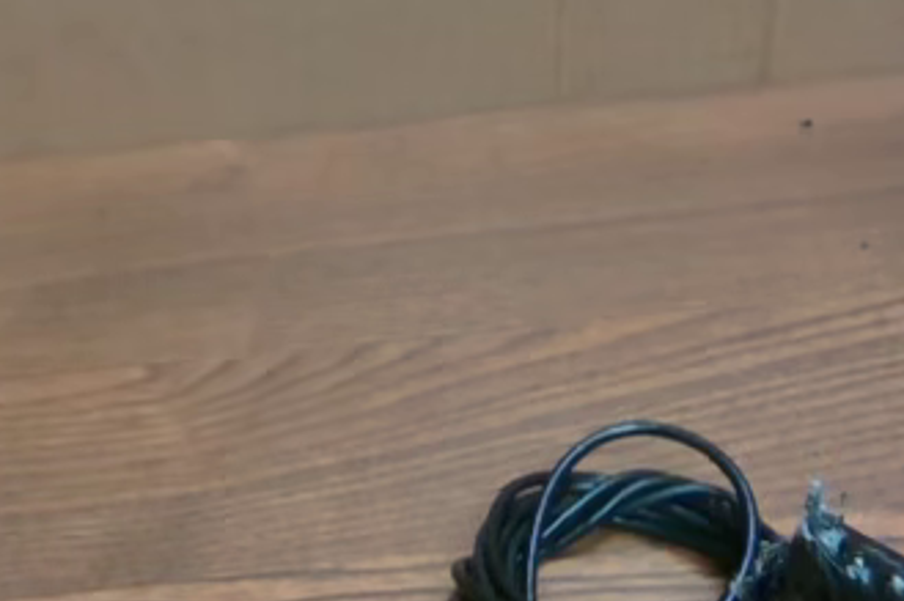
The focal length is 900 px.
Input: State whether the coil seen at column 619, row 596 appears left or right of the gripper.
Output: Right, no doubt.
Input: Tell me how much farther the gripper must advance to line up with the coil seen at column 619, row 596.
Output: Roughly 13.2 centimeters ahead of the tips.
